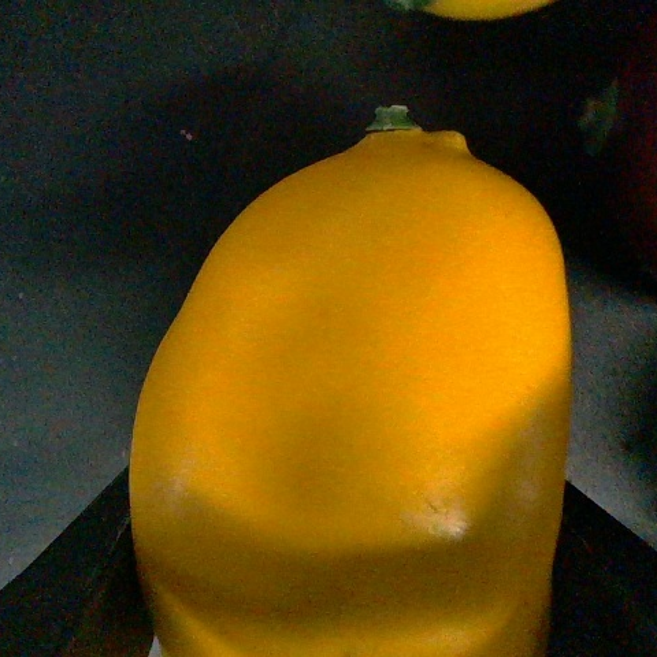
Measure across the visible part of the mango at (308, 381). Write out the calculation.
True size ~ 5.6 cm
Opposite edges: (145, 381), (571, 381)
Apparent size = 571 - 145 = 426 px
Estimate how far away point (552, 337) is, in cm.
6.7
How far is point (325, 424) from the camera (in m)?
0.063
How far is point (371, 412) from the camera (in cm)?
6.3
